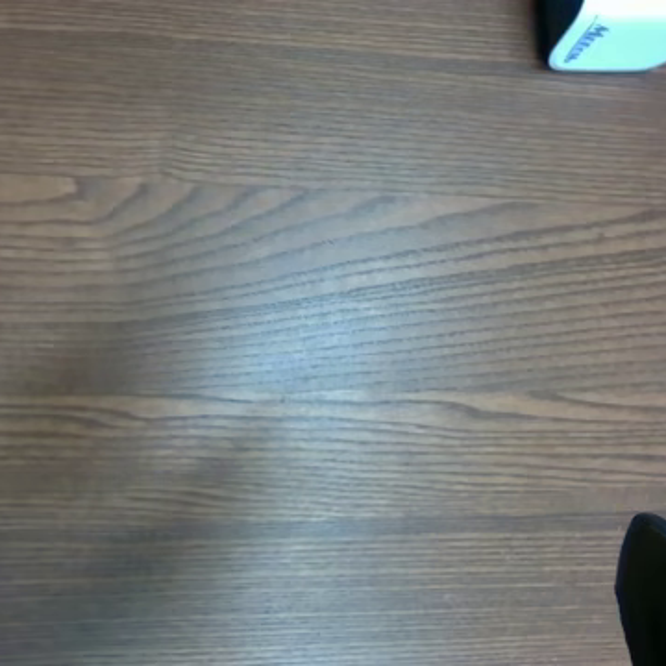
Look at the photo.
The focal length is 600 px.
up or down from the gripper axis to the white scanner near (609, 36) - up
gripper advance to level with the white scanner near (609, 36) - 327 mm
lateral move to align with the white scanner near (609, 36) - 188 mm to the right
